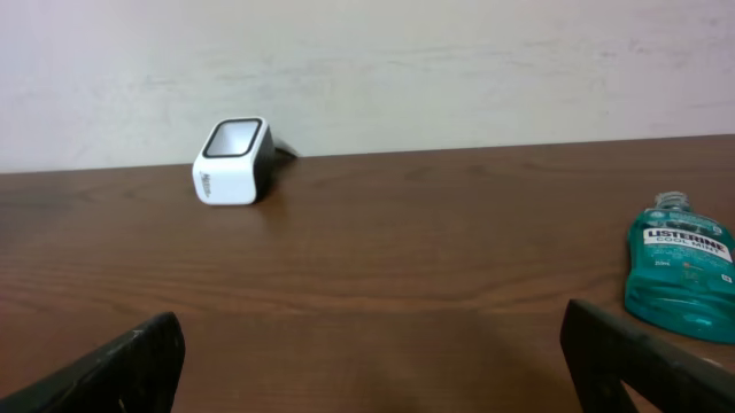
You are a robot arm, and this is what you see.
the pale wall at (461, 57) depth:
534 millimetres
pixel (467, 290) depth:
332 millimetres
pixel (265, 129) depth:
529 millimetres
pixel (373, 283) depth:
351 millimetres
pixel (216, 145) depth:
510 millimetres
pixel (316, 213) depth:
472 millimetres
